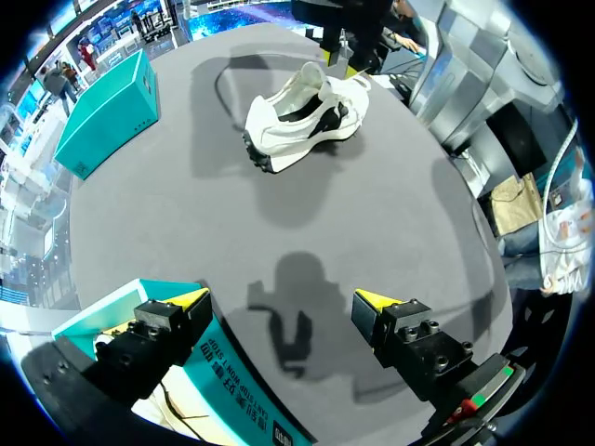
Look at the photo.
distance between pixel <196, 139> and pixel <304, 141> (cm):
22.0
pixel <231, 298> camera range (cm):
26.1
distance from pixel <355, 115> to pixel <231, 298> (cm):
38.2
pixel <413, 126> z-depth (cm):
38.6
